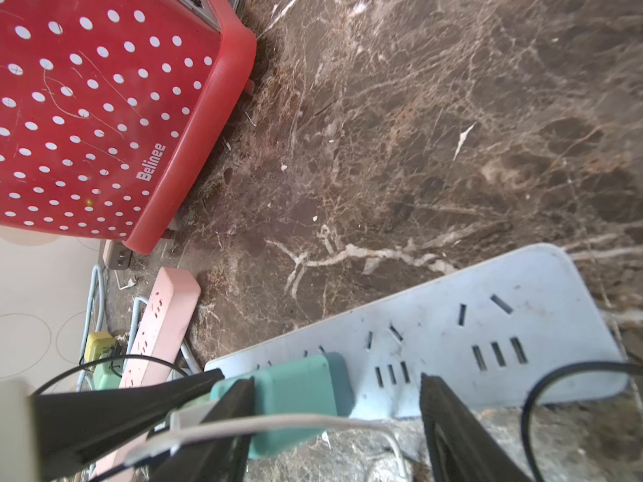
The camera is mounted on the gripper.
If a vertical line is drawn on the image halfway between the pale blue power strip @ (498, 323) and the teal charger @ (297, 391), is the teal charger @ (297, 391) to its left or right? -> Left.
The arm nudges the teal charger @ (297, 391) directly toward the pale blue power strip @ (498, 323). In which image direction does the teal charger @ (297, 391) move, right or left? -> Right.
